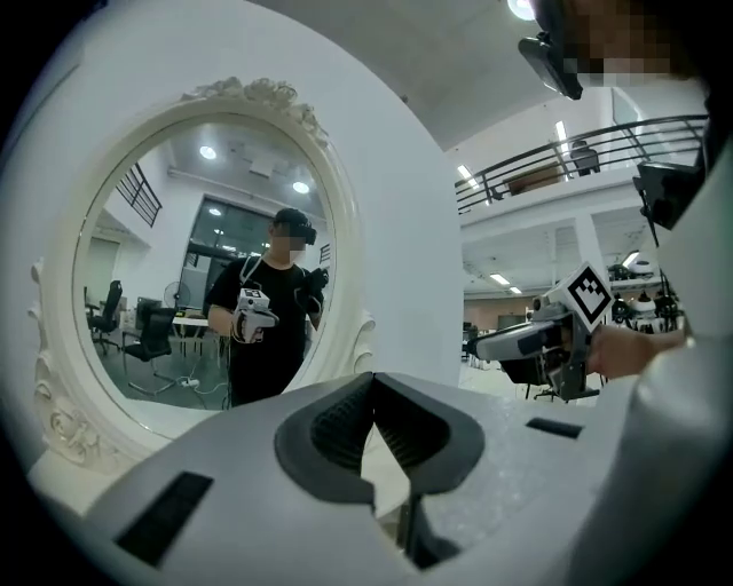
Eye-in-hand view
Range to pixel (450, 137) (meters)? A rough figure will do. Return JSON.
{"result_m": 3.02}

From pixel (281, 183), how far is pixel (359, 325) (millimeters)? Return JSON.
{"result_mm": 307}

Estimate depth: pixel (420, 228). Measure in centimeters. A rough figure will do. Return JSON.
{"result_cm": 52}

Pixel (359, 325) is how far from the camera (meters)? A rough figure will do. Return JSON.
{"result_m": 0.30}

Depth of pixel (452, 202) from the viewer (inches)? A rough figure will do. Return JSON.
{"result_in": 29}

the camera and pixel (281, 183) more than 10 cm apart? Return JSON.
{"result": true}

